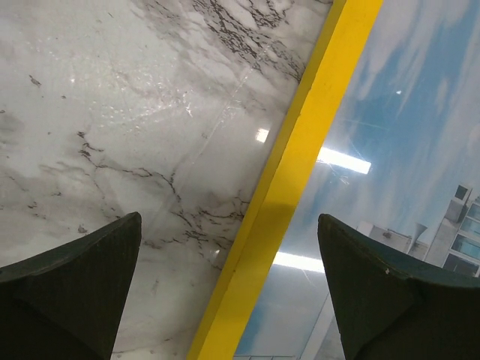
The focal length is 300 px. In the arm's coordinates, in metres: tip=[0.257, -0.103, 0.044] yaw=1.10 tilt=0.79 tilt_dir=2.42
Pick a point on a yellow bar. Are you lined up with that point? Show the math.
Yellow bar: at (340, 44)
Where the gripper would land if lowered straight down: (218, 208)
Error right in the picture ≈ 0.062 m
Error up in the picture ≈ 0.092 m
Picture right, in the arm's axes = (cos(yaw), sin(yaw)) = (cos(1.10), sin(1.10)) = (0.454, 0.891)
Picture up, in the arm's axes = (-sin(yaw), cos(yaw)) = (-0.891, 0.454)
Move = error right × picture right + error up × picture up = 0.062 × (0.454, 0.891) + 0.092 × (-0.891, 0.454) = (-0.054, 0.097) m
Goal = tip + move = (0.257, -0.103) + (-0.054, 0.097) = (0.203, -0.006) m
Distance to move = √((-0.054)² + 0.097²) = 0.111 m
Lined up (within 0.02 m)? 0.111 ≥ 0.02, so no
